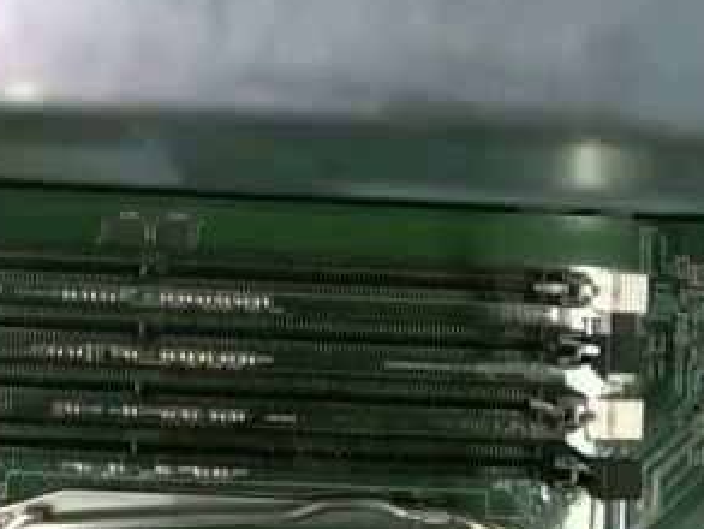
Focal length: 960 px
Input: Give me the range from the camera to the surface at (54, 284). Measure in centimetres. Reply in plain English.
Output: The scene depth at the surface at (54, 284) is 16.6 centimeters.
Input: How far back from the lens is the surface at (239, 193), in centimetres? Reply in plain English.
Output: The scene depth at the surface at (239, 193) is 16.7 centimeters.
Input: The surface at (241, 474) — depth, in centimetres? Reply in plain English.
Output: The z-distance from the camera to the surface at (241, 474) is 17.0 centimeters.
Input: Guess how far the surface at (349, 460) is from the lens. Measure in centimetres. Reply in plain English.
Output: Relative to the camera, the surface at (349, 460) sits at a depth of 17.1 centimeters.
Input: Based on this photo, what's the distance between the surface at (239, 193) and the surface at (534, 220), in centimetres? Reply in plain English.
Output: Measured in 3D, the distance from the surface at (239, 193) to the surface at (534, 220) is 5.1 centimeters.
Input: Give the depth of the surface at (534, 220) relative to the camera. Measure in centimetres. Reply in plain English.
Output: The surface at (534, 220) has a depth from the camera of 16.8 centimeters.
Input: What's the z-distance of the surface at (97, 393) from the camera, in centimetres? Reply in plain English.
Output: The range from the camera to the surface at (97, 393) is 16.7 centimeters.
